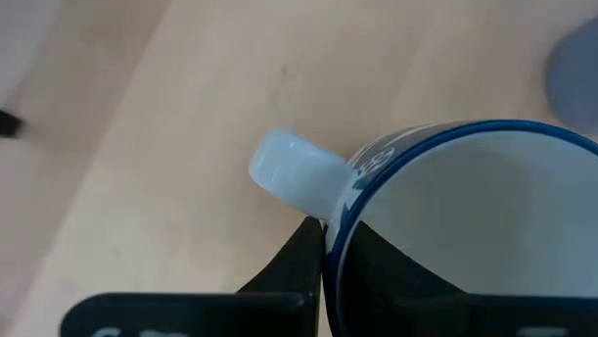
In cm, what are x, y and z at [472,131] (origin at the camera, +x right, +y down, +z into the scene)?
(4.5, -1.0, 8.2)

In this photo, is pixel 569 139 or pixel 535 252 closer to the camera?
pixel 569 139

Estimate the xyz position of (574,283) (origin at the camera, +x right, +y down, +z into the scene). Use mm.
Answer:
(100, 42, 113)

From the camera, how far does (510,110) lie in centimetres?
20.9

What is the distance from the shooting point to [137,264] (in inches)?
7.08

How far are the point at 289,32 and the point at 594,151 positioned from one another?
156 millimetres

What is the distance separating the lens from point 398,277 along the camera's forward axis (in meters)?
0.064

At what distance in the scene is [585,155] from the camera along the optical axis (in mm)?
91

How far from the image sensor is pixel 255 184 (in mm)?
188

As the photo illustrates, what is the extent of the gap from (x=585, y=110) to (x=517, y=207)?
12.0 cm

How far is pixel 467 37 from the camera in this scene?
0.206 meters

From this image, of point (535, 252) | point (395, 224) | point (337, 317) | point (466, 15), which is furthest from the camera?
point (466, 15)

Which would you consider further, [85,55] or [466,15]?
[466,15]

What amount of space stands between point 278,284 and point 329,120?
0.145m

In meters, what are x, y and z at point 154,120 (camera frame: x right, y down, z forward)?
(-0.083, -0.028, 0.181)

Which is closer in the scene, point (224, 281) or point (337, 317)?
point (337, 317)

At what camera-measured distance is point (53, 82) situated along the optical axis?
17.5cm

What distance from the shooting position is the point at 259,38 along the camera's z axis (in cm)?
18.9

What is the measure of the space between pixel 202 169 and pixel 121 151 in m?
0.046

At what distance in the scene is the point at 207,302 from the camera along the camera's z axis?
35 mm

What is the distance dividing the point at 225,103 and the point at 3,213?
0.442 feet

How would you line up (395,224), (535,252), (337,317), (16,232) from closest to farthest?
(337,317) → (535,252) → (395,224) → (16,232)
